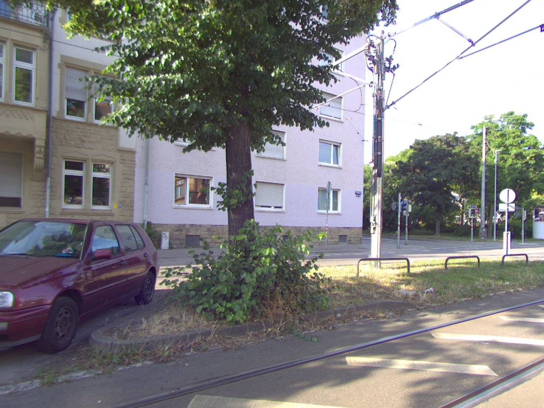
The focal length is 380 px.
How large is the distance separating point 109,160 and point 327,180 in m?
11.4

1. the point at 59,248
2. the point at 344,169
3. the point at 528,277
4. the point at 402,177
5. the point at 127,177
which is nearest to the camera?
the point at 59,248

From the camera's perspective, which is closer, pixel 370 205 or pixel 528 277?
pixel 528 277

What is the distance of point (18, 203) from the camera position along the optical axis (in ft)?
47.5

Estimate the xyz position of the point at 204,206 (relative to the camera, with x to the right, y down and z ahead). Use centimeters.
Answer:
(-335, 11, 1883)

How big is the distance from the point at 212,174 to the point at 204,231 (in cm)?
280

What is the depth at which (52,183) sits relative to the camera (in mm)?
14995

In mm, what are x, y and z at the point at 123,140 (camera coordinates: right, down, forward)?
(-6543, -2705, 16658)

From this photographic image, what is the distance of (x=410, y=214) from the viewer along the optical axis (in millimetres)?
53887

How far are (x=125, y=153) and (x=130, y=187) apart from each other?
4.74 ft

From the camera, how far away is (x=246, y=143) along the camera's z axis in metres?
6.60

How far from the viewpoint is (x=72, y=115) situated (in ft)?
51.5

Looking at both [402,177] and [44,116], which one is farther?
[402,177]

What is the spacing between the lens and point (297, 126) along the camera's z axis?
6.24m

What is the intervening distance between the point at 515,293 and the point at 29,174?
16.2m

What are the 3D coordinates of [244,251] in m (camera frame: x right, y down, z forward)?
(-0.40, 0.66, 5.41)

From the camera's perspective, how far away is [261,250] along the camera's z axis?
193 inches

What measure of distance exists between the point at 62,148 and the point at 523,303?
16.0m

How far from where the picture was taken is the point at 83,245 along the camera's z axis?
4721 millimetres

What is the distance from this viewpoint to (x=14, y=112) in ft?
44.3

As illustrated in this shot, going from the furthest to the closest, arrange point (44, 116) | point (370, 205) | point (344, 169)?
point (344, 169)
point (44, 116)
point (370, 205)

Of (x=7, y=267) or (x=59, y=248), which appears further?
(x=59, y=248)

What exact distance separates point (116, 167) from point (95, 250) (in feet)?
41.6
